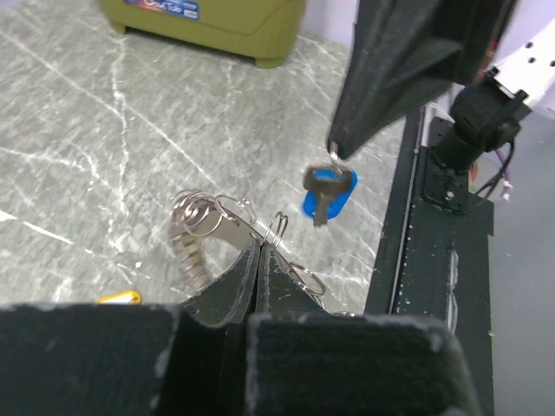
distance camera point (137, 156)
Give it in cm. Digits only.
45.3

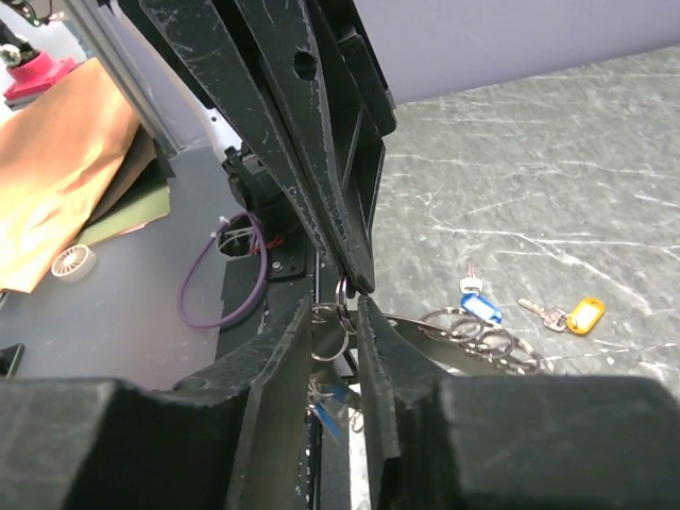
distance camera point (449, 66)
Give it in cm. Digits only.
72.8

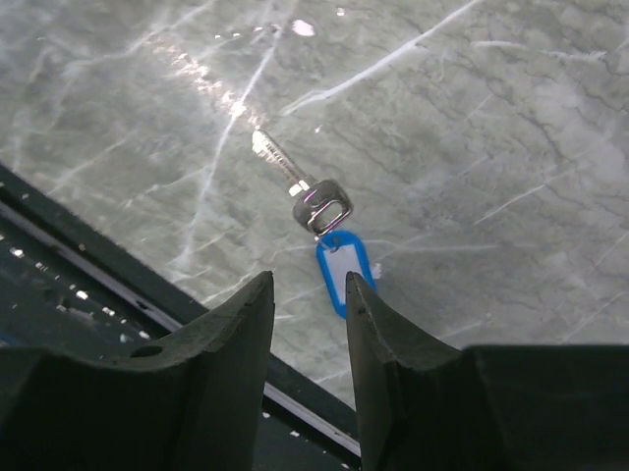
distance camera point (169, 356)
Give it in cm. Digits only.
7.2

